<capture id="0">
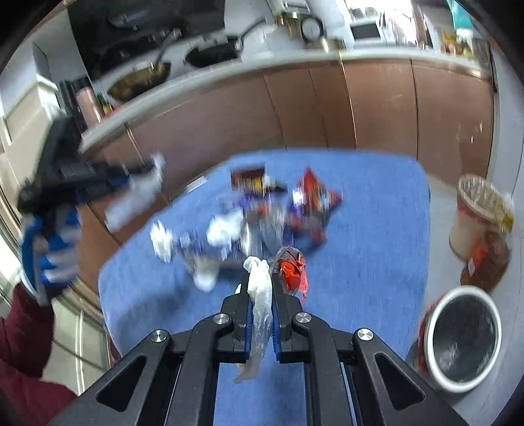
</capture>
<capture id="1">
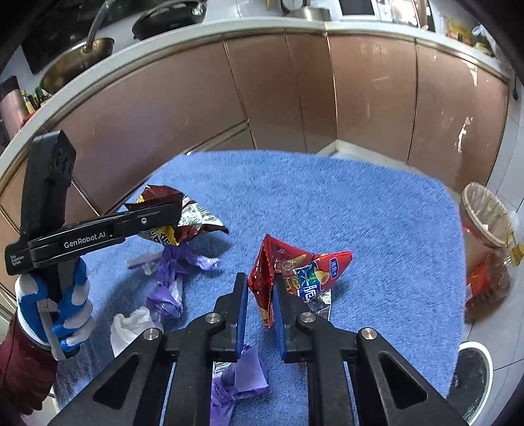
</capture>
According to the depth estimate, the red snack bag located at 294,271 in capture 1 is 0.129 m from the camera.
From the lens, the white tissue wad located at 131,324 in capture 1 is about 0.147 m away.
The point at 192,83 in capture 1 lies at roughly 0.448 m from the camera.
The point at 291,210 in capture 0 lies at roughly 0.268 m from the camera.
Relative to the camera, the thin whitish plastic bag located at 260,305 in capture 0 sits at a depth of 0.100 m.
